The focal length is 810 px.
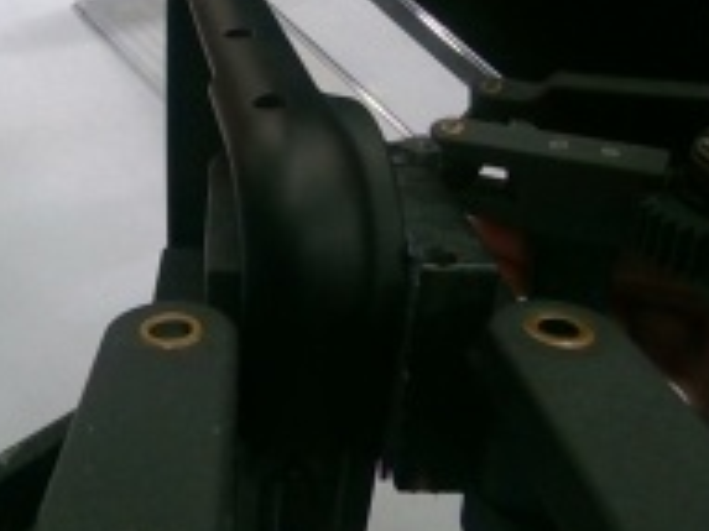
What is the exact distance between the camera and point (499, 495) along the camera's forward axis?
8.4 centimetres

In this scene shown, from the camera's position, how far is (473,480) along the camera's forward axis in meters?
0.091

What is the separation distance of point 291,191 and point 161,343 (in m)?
0.021

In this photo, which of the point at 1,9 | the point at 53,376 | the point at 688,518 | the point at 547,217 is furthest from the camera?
the point at 1,9

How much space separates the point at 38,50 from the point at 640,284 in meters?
0.266

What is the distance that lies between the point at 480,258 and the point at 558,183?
0.301 ft

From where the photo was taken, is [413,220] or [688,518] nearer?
[688,518]

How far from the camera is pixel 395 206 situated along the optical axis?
3.44 inches

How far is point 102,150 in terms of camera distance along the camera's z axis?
0.315 metres

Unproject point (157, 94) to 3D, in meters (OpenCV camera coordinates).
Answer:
(-0.090, -0.078, 0.356)

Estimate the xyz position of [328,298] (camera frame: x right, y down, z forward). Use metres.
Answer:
(-0.003, 0.003, 0.082)

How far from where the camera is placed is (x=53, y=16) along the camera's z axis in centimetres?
35.2

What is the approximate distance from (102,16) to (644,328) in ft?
0.955

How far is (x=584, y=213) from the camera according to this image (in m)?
0.171

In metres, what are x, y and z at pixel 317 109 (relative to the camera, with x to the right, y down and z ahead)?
(-0.004, -0.017, 0.090)

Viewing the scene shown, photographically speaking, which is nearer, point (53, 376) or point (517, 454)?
point (517, 454)

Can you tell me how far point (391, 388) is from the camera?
8.8 centimetres

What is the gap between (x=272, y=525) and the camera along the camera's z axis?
9.1cm

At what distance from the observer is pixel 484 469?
0.087 meters

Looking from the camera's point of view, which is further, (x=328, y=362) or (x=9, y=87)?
(x=9, y=87)

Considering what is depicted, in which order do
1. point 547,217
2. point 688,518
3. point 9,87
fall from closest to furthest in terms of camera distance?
point 688,518 < point 547,217 < point 9,87

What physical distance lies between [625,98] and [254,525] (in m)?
0.136

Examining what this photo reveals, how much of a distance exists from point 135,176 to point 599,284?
19.8 centimetres
